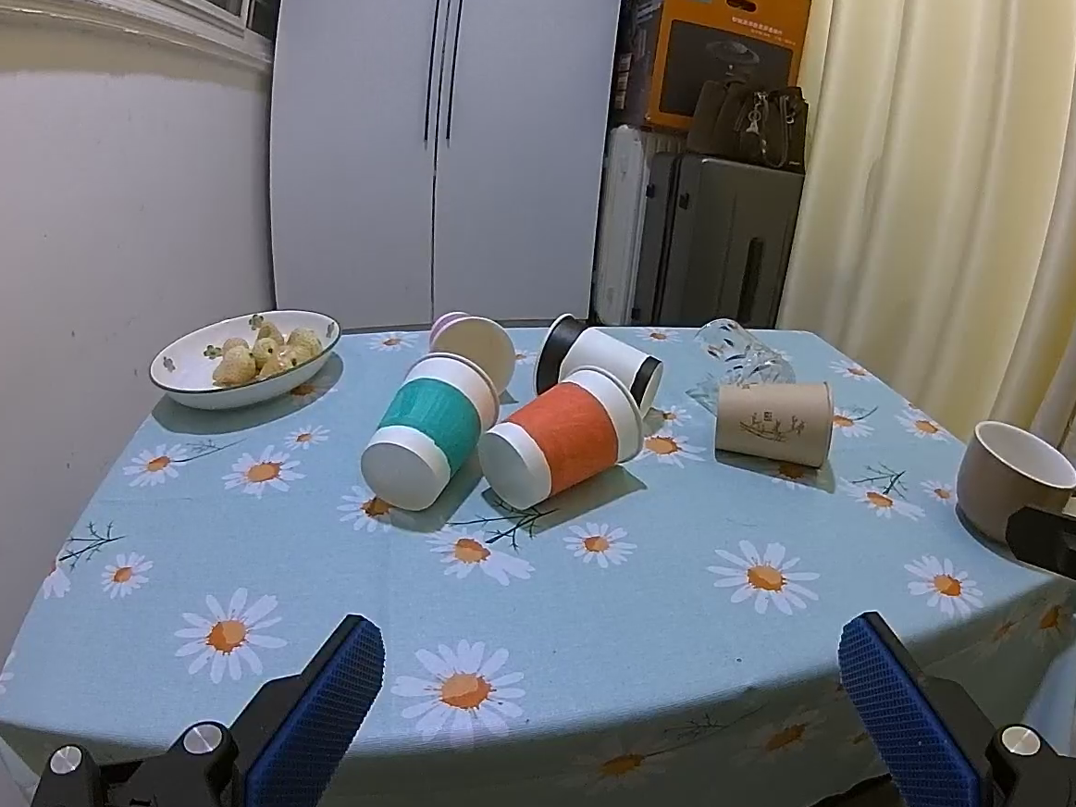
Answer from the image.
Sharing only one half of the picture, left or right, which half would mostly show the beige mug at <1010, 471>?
right
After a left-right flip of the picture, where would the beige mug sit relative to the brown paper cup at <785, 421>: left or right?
left
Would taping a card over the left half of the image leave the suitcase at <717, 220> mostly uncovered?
yes
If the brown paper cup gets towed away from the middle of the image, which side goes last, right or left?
left
